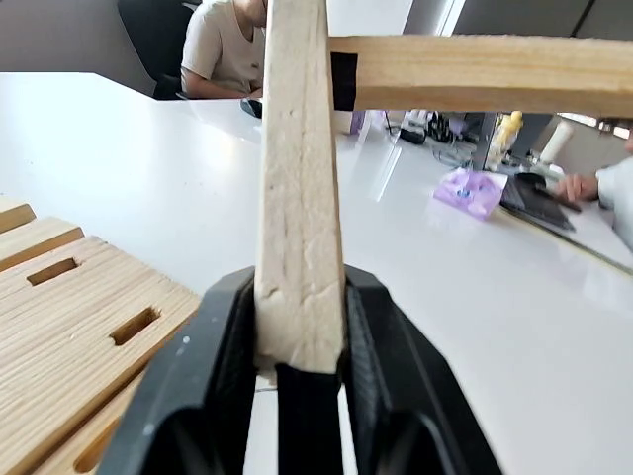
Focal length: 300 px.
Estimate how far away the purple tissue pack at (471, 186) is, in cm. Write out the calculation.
Actual span ~ 8.6 cm
Opposite edges: (461, 209), (478, 171)
Apparent span = sqrt((478 - 461)**2 + (209 - 171)**2) = 42 px
Depth = focal length * actual span / apparent span = 300 * 8.6 / 42 = 61.4 cm
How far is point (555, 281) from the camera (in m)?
0.481
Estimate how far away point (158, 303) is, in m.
0.230
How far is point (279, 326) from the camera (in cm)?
7.5
